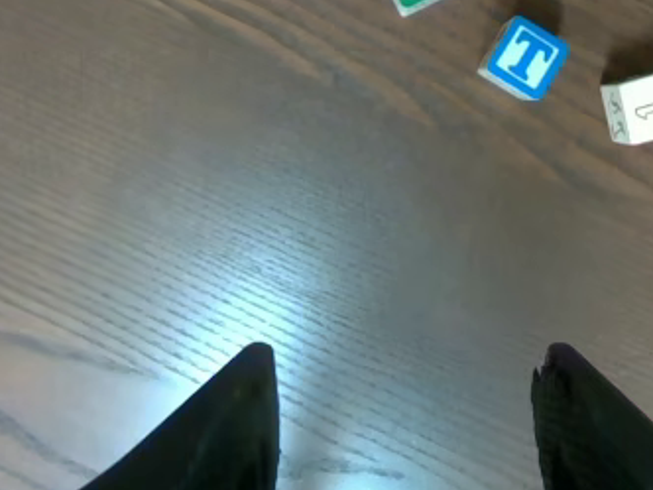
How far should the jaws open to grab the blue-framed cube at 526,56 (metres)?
0.033 metres.
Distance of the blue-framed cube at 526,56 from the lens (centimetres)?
30.0 centimetres.
